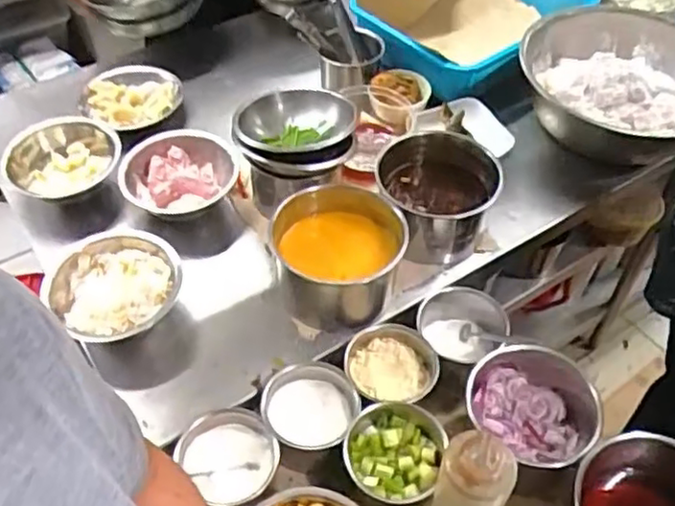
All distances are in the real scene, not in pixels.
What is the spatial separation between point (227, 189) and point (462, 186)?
0.342 meters

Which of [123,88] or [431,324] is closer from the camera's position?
[431,324]

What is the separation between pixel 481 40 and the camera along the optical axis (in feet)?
4.395

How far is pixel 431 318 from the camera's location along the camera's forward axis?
961 millimetres

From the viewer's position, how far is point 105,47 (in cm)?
188.3

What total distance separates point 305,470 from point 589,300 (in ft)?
3.615

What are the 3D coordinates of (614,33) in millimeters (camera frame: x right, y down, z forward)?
(473, -376, 1178)

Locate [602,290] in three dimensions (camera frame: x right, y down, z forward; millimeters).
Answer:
(648, 93, 1685)

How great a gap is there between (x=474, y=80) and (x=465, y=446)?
67.1cm

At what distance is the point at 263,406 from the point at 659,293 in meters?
0.533

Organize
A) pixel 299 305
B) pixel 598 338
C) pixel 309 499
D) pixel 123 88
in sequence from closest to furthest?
pixel 309 499 < pixel 299 305 < pixel 123 88 < pixel 598 338

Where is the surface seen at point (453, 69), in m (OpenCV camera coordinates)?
(0.188, -0.296, 1.112)

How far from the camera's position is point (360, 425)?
0.834 metres

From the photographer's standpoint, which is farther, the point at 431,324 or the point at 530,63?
the point at 530,63

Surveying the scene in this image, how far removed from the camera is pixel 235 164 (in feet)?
3.336

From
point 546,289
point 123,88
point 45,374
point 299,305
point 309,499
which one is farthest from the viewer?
point 546,289

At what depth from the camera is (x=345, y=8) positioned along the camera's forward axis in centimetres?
120.5

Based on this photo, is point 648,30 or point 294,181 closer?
point 294,181

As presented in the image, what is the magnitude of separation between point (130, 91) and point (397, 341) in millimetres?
613

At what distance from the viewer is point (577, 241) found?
136.6 cm

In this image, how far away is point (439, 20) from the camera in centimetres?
132.3

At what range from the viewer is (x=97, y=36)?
6.259 ft

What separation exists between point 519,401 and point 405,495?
0.188 metres
